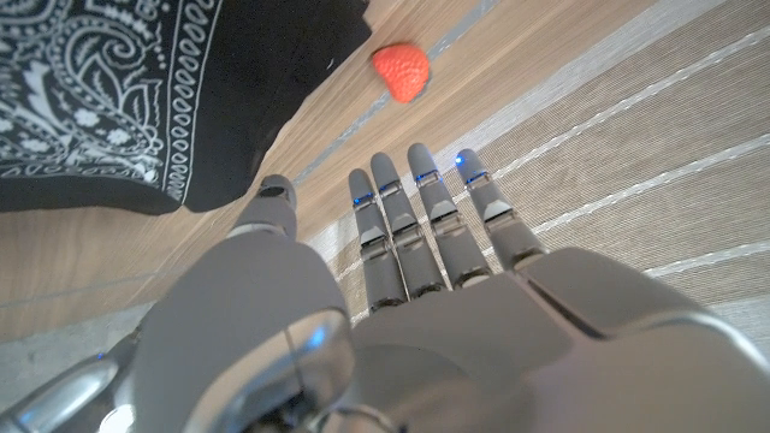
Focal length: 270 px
The small red toy strawberry measures 41 mm across.
Measured from the camera, the small red toy strawberry is 226 mm away.
